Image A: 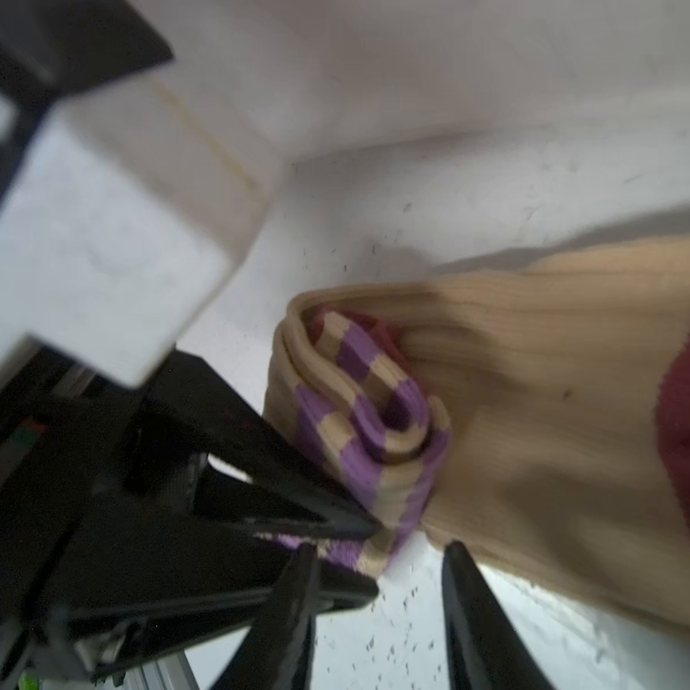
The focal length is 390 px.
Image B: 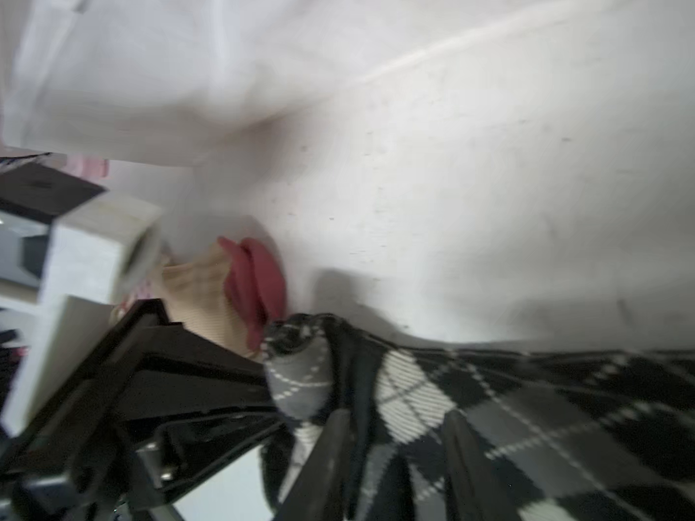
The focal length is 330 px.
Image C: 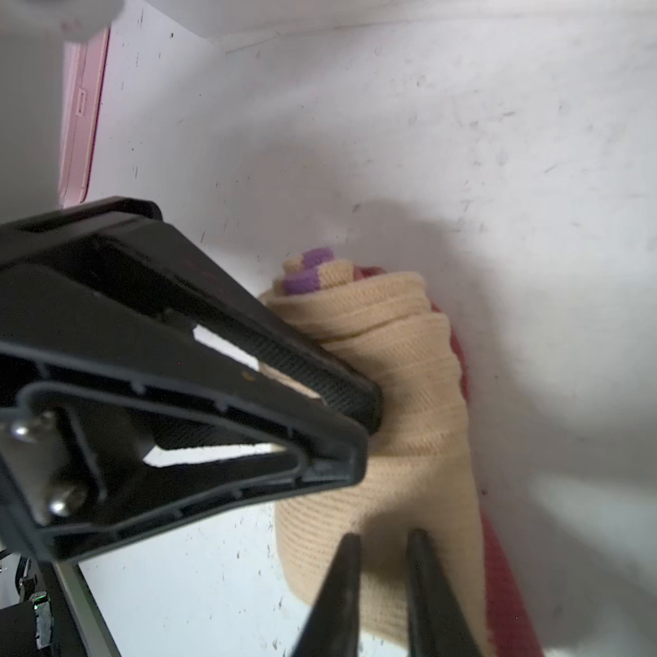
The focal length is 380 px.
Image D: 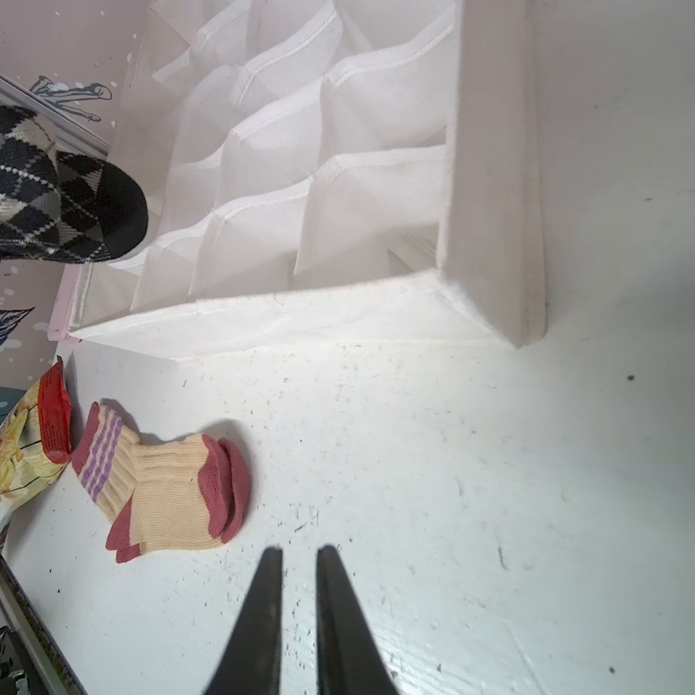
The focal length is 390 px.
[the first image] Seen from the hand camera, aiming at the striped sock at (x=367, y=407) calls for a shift up.
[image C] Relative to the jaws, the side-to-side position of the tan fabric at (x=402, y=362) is 0.6 cm to the right.
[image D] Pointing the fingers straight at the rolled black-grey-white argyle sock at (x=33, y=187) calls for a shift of 15.6 cm to the left and 6.0 cm up.
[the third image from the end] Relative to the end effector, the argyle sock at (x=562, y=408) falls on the right.
